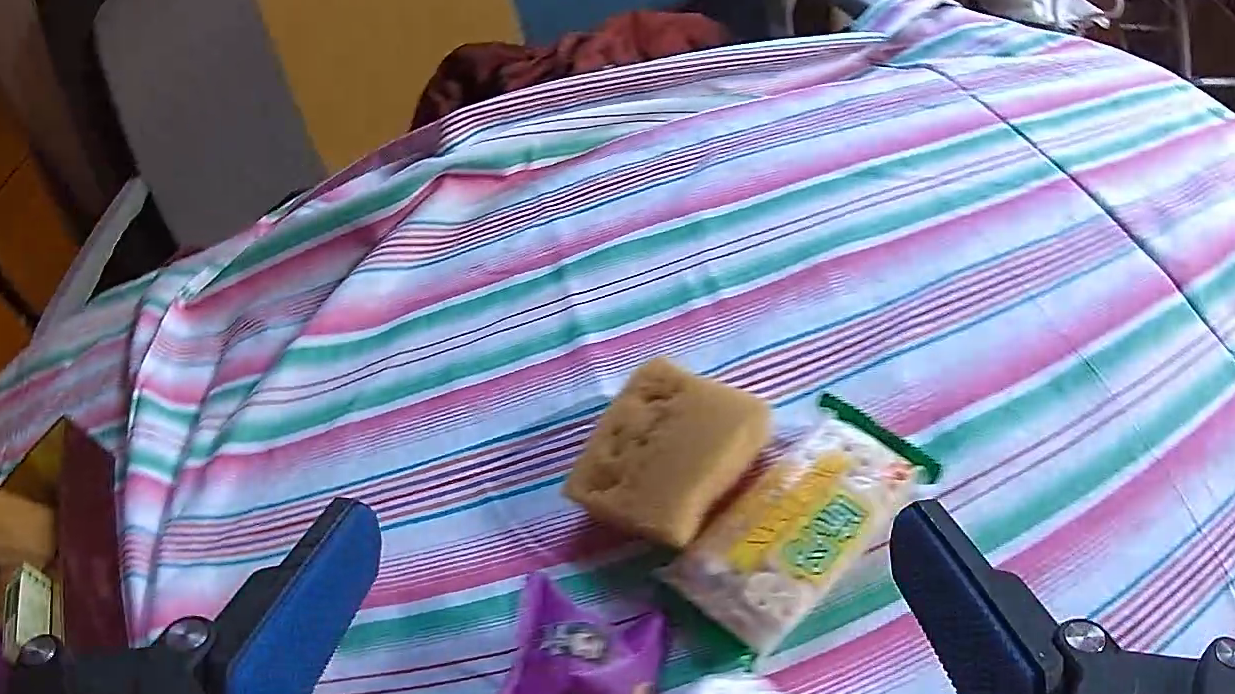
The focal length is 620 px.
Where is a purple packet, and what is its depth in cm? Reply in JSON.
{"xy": [583, 653], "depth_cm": 17.9}
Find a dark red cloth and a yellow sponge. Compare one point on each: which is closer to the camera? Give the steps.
Dark red cloth: pixel (578, 53), depth ≈ 56.3 cm
Yellow sponge: pixel (668, 463), depth ≈ 22.7 cm
Depths: 22.7 < 56.3
Closer: yellow sponge
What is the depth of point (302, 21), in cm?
77.2
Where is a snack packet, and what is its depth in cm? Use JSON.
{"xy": [798, 543], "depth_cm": 20.5}
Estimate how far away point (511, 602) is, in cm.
23.1
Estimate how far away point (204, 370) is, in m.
0.386
